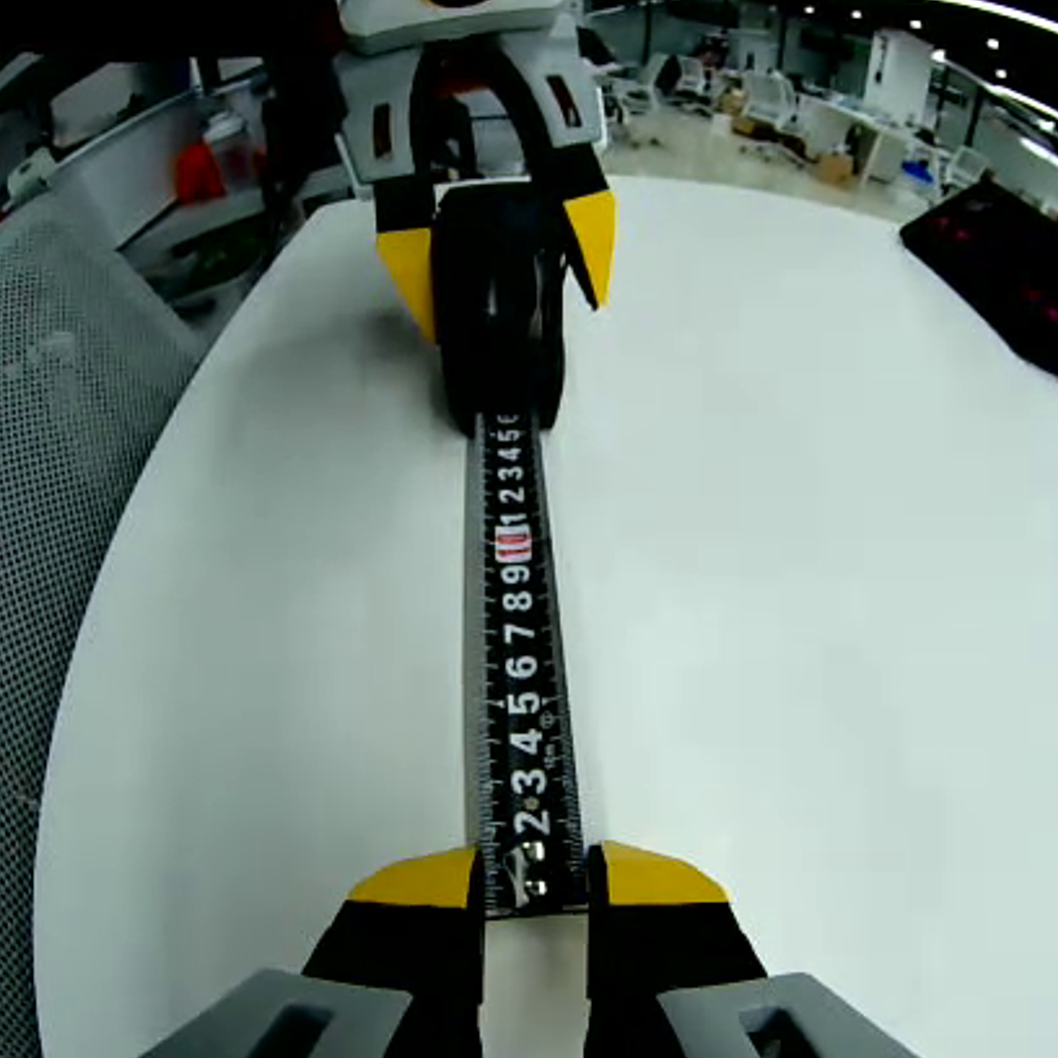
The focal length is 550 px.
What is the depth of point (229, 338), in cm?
27.3
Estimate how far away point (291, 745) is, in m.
0.143
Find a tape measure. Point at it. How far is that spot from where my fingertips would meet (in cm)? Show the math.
Where the fingertips would meet: at (553, 825), depth ≈ 12.5 cm
Tape measure: at (527, 838), depth ≈ 11.5 cm
Ahead = object depth − fingertip depth = 11.5 − 12.5 = -1.0 cm
Right of the fingertips ≈ -0.6 cm
Down from the fingertips ≈ -0.2 cm
Straight-line distance = √(ahead² + right² + down²) = √((-1.0)² + (-0.6)² + (-0.2)²) = 1.2 cm
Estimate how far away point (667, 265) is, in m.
0.293
